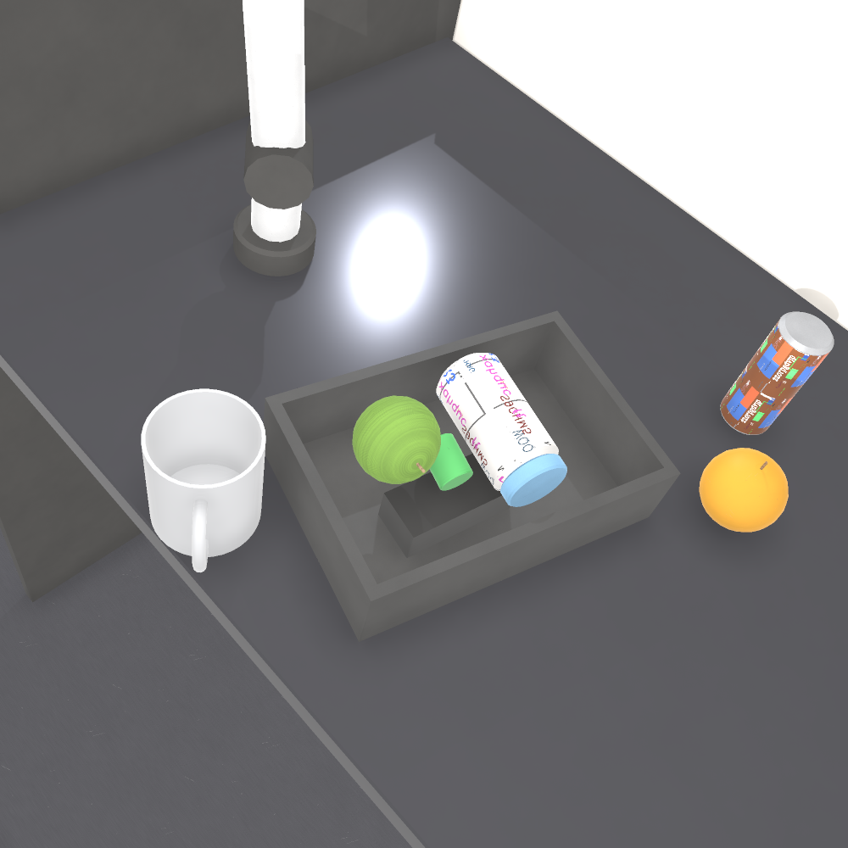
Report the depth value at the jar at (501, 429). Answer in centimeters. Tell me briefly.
Somewhere near 76.1cm.
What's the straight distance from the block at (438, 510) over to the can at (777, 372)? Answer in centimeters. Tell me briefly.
Just about 35.0cm.
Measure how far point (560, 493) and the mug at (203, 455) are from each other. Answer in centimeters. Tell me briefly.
approx 32.2cm
